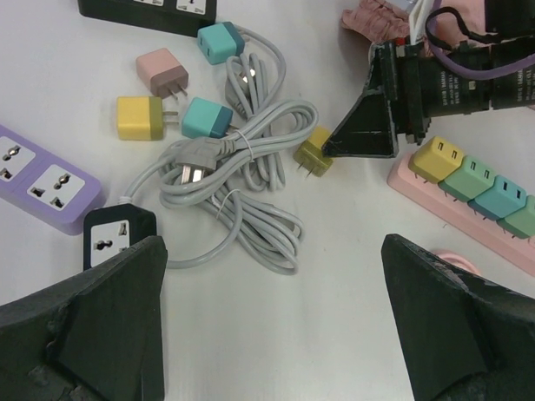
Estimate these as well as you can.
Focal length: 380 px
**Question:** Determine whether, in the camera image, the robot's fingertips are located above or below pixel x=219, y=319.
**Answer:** Above.

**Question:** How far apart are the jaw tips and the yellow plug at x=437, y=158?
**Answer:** 32.1 centimetres.

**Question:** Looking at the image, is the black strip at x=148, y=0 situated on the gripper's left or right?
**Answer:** Left.

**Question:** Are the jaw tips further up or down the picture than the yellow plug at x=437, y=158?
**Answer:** Down.

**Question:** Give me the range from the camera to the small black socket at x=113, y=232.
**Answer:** 29.9 centimetres.

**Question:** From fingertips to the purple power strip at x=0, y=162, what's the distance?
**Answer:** 29.8 centimetres.

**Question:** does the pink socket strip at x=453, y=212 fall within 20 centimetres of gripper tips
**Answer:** No.

